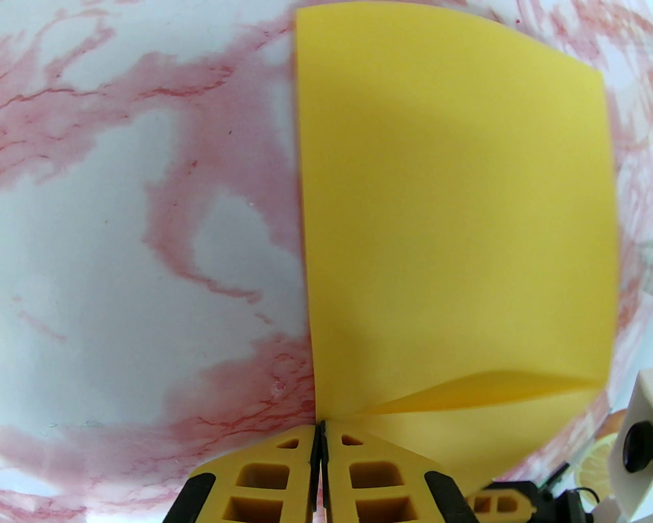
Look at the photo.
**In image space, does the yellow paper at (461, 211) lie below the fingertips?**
no

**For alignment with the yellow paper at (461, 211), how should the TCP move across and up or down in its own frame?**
right by 43 millimetres, up by 57 millimetres

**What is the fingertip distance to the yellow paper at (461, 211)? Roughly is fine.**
73 millimetres

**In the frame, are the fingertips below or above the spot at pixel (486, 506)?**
above

